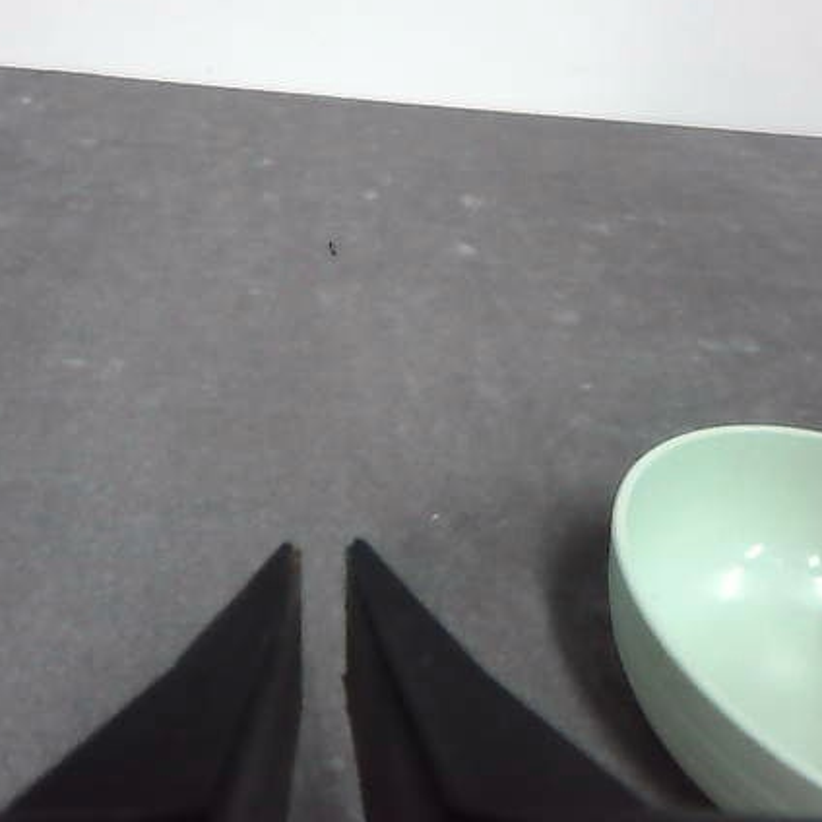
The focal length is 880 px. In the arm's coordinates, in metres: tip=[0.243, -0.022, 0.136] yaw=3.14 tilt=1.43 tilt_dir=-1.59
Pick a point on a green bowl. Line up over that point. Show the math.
Green bowl: at (786, 619)
Spot straight below the gripper: below the image
Gap right in the image: about 0.157 m
Gap up in the image: about 0.113 m
Image right, in the arm's axes = (cos(yaw), sin(yaw)) = (cos(3.14), sin(3.14)) = (-1.000, 0.002)
Image up, in the arm's axes = (-sin(yaw), cos(yaw)) = (-0.002, -1.000)
Move = gap right * image right + gap up * image up = 0.157 * (-1.000, 0.002) + 0.113 * (-0.002, -1.000) = (-0.157, -0.113) m
Goal = tip + move = (0.243, -0.022) + (-0.157, -0.113) = (0.086, -0.135) m
Length of the move = sqrt((-0.157)^2 + (-0.113)^2) = 0.193 m
Lined up already (within 0.02 m)? 0.193 >= 0.02, so no
